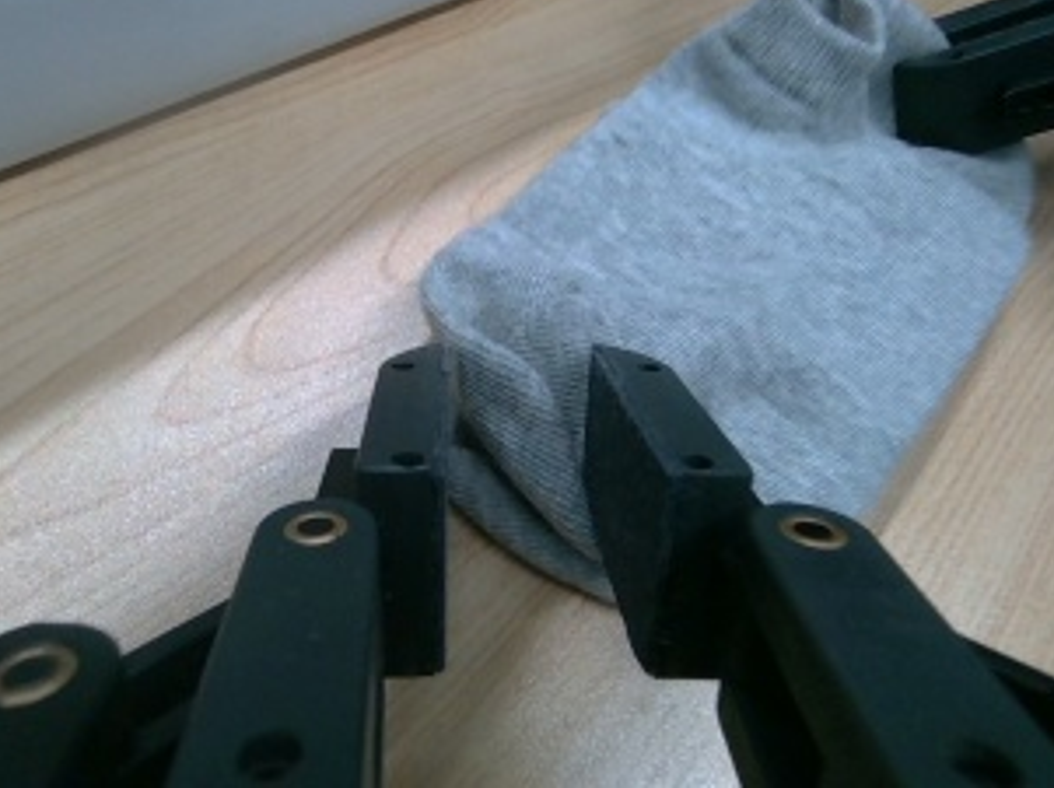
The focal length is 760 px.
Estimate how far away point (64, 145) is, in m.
0.131
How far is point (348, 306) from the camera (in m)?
0.129
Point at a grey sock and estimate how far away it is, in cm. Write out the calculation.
Location: (747, 239)
Edges: (585, 135), (882, 485)
Size in pixels = √((882 − 585)² + (485 − 135)²) = 459 px
Physical size ≈ 7.5 cm
Distance = focal length × physical size ÷ size in pixels = 760 × 7.5 ÷ 459 = 12.4 cm
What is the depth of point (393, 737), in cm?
9.4
